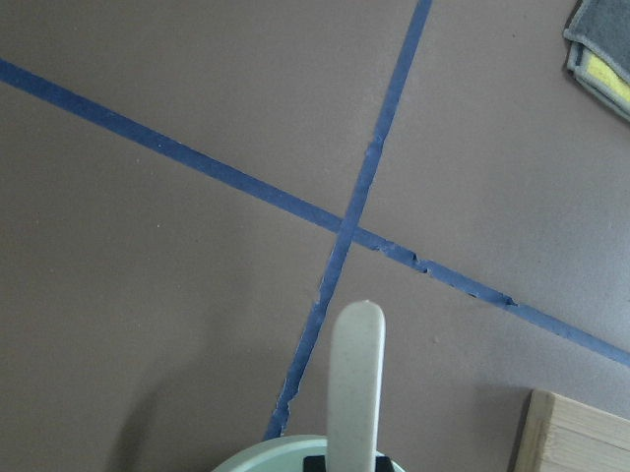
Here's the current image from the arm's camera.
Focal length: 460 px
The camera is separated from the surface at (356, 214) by 0.27 meters.
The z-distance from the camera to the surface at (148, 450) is 0.22 meters.
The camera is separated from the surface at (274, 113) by 0.26 meters.
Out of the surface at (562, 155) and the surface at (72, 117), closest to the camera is the surface at (72, 117).
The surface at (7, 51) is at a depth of 0.22 meters.
